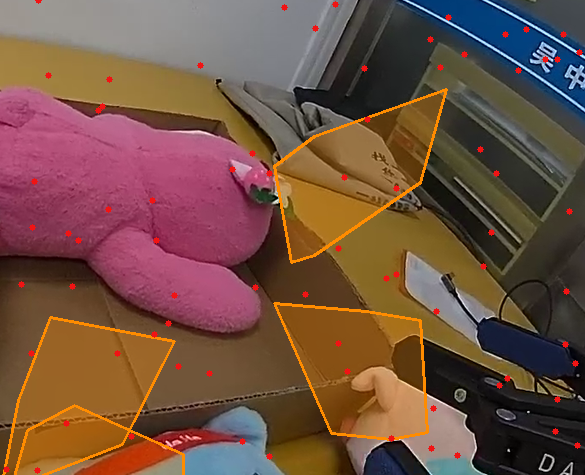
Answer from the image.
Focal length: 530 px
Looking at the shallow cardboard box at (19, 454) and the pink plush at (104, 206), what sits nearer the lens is the shallow cardboard box.
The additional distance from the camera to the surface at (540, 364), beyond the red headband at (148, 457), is 42 mm.
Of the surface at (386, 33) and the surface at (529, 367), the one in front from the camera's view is the surface at (529, 367).
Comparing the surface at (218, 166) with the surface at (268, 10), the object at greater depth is the surface at (268, 10).
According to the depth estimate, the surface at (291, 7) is 1039 mm from the camera.
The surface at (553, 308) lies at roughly 836 mm from the camera.
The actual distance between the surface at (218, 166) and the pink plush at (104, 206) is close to 98 mm.
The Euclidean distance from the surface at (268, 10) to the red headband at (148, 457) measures 987 mm.
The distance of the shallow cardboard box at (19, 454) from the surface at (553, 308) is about 869 mm.
